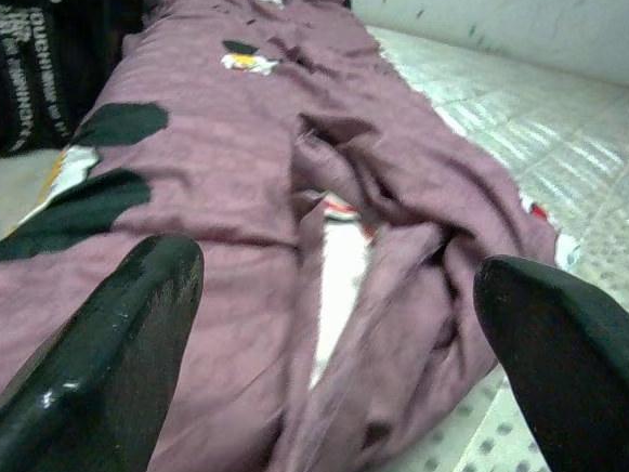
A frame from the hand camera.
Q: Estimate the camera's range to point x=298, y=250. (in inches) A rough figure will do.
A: about 10 inches
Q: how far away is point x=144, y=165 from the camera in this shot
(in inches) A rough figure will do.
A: about 12 inches
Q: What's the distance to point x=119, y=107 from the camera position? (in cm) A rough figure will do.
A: about 42 centimeters
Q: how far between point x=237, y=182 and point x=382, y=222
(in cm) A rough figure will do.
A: about 12 centimeters
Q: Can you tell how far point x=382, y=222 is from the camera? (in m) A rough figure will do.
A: about 0.25 meters
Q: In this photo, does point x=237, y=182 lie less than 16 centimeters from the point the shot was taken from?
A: no
